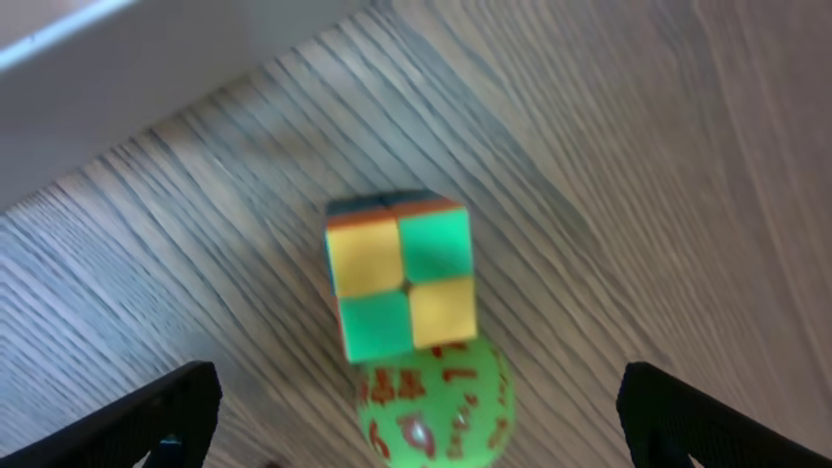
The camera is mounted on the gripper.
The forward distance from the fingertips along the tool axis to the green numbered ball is 4.0 centimeters.
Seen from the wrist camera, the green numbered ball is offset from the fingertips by 0.9 centimeters right.
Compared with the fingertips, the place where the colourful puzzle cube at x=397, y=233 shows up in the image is higher.
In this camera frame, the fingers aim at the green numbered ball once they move down.
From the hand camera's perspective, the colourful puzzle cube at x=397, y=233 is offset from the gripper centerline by 1.2 centimeters up.
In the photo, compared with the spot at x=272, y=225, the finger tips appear lower.
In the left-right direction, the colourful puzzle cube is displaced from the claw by 0.5 centimeters left.
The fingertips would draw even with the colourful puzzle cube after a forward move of 5.8 centimeters.
